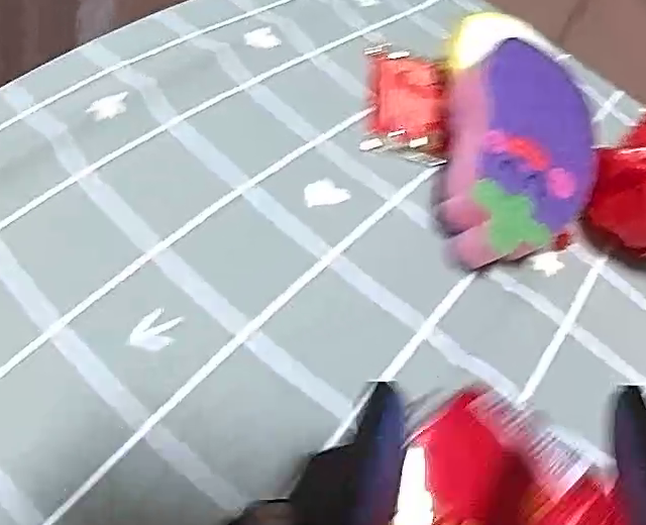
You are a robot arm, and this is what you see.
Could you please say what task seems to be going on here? The gripper seems to be picking up or placing a shiny red packet on the table.
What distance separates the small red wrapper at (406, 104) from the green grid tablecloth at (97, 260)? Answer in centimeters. approximately 17.3 cm
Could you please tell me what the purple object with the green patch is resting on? The purple object is resting on a greyish-green cloth with a white grid pattern.
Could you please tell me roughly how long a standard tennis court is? A standard tennis court is about 23.8 metres (78 feet) long.
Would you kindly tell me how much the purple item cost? I'm sorry, but I can't tell its price from a photo.
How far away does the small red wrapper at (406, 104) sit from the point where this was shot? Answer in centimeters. approximately 30.7 cm
